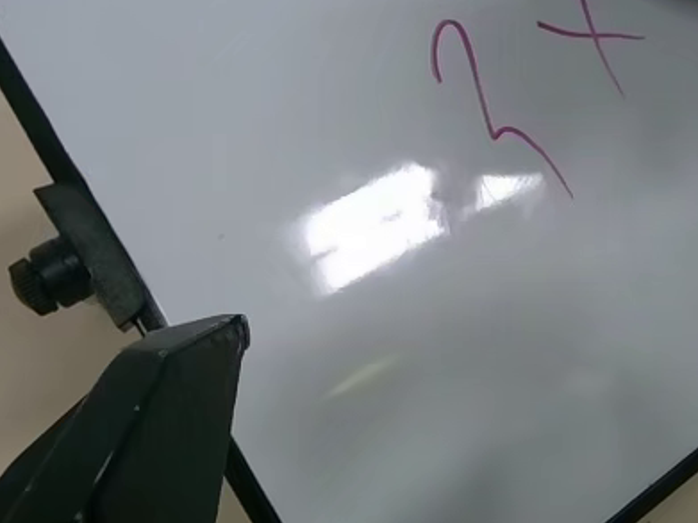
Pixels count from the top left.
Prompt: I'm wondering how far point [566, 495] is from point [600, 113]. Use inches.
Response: Approximately 3.8 in.

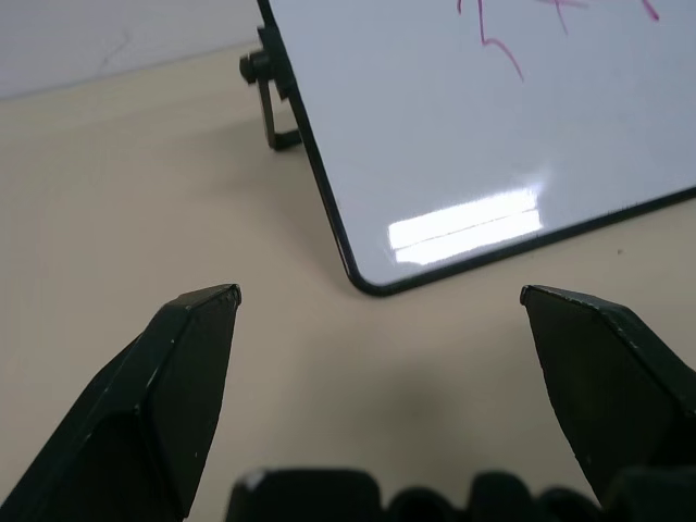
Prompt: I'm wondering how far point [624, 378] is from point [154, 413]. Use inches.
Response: Approximately 2.9 in.

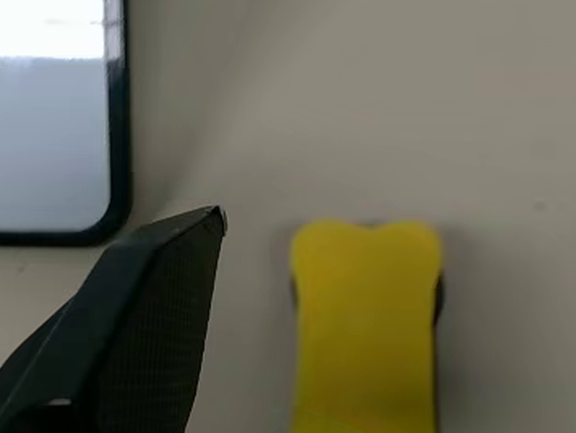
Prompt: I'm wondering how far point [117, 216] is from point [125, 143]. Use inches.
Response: Approximately 0.7 in.

